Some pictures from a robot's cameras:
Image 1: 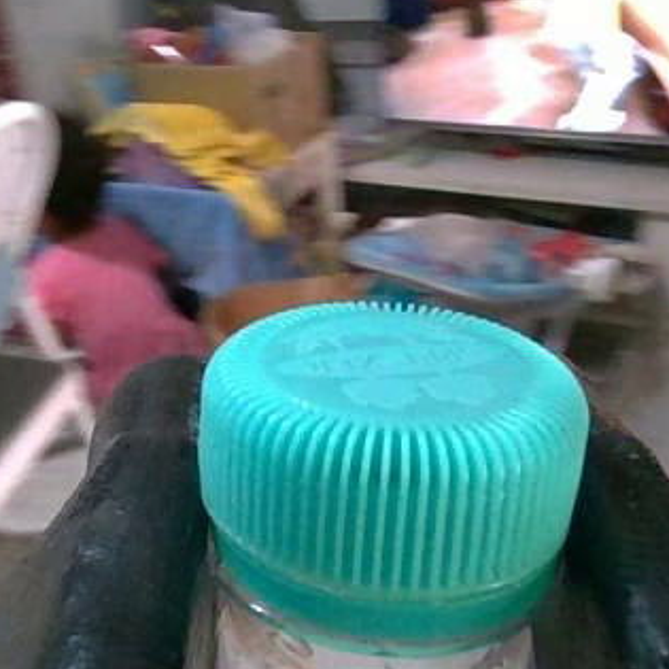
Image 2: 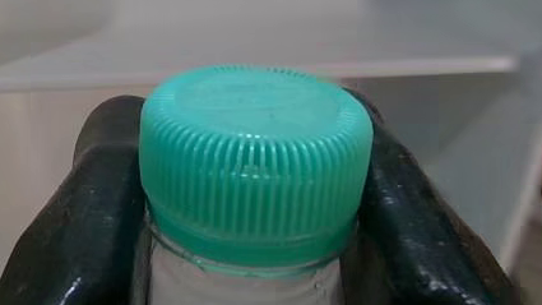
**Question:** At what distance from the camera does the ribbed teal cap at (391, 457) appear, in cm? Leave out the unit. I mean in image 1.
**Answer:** 6.1

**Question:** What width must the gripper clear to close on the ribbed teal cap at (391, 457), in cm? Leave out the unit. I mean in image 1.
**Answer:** 3.0

